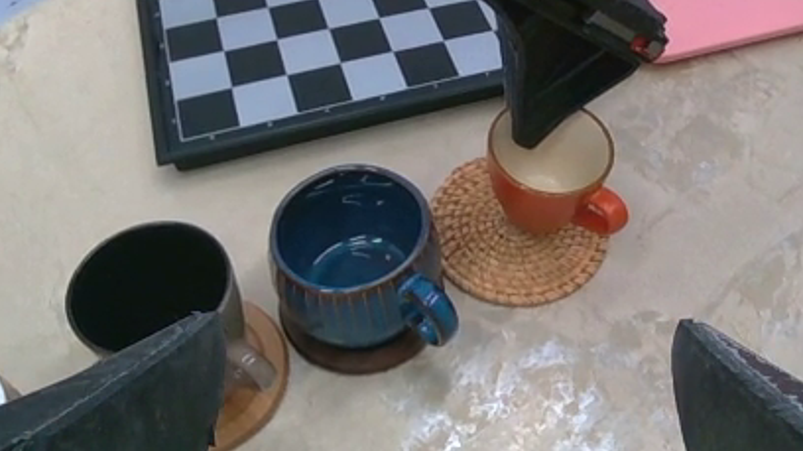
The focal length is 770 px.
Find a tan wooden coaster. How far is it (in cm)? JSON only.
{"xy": [500, 264], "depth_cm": 43.4}
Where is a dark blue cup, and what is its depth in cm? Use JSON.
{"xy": [355, 251], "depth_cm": 42.3}
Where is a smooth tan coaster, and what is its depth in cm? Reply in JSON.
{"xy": [247, 412], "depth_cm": 37.7}
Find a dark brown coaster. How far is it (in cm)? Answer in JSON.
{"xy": [378, 359], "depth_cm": 39.7}
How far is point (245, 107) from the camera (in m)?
0.478
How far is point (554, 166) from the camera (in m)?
0.402
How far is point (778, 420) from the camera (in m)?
0.097
